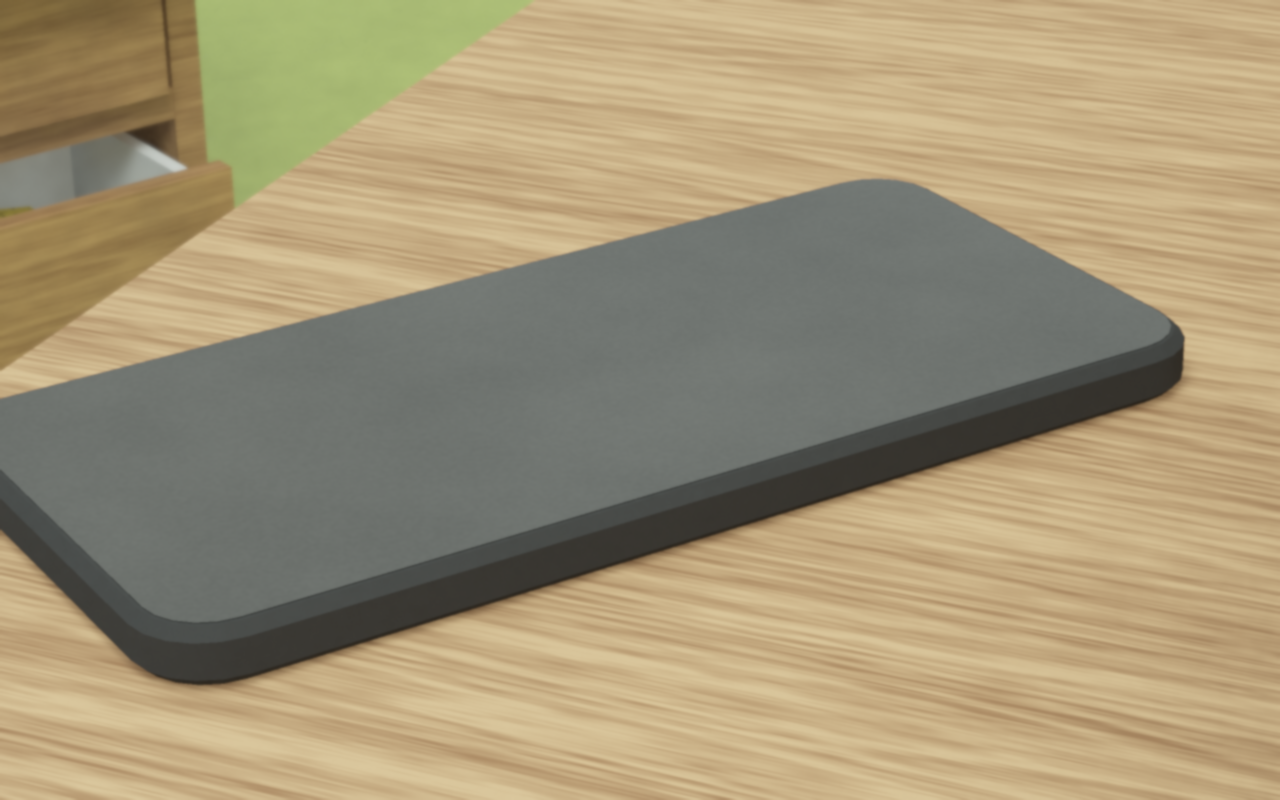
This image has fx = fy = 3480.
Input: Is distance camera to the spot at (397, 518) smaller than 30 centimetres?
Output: nope
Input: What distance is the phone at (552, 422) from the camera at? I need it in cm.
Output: 45.3 centimetres
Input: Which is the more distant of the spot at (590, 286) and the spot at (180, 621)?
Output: the spot at (590, 286)
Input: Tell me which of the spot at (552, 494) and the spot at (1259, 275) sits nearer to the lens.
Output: the spot at (552, 494)
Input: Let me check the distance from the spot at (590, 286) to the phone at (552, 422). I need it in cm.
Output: 4.4 centimetres
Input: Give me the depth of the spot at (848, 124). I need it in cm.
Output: 57.1 centimetres
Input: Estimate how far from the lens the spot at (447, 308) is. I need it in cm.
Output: 48.6 centimetres
